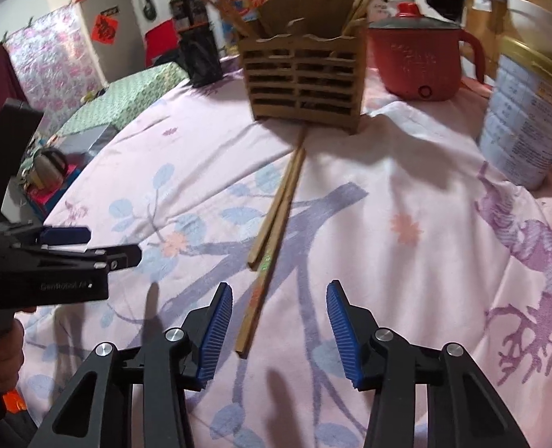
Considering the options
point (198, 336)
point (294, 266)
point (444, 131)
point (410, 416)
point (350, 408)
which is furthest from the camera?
point (444, 131)

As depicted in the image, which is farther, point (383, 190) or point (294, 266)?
point (383, 190)

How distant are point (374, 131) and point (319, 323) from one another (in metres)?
0.230

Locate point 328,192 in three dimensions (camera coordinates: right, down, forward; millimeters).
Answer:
(47, -28, 218)

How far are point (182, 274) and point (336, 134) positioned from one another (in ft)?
0.737

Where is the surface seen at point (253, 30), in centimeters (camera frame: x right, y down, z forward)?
(-2.8, -23.4, 22.9)

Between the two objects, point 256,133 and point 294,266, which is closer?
point 294,266

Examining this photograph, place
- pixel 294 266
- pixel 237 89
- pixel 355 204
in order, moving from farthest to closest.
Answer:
pixel 237 89
pixel 355 204
pixel 294 266

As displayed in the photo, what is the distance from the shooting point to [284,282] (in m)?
0.172

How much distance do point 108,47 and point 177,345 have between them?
3.084m

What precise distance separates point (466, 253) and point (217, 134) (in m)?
0.311

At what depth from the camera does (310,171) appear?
238 millimetres

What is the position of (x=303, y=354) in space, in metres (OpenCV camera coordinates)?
(0.017, 0.082, 0.139)

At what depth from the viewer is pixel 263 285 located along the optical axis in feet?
0.562

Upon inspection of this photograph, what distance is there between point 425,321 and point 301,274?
9.6 cm

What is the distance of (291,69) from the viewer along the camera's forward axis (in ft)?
0.781

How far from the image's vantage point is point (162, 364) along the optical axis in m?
0.061

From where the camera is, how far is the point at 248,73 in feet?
0.859

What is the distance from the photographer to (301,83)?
24.7cm

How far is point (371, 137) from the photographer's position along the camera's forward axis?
0.260m

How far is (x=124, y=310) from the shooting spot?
167mm

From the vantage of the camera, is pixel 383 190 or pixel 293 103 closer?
pixel 383 190

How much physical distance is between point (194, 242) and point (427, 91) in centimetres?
37.7
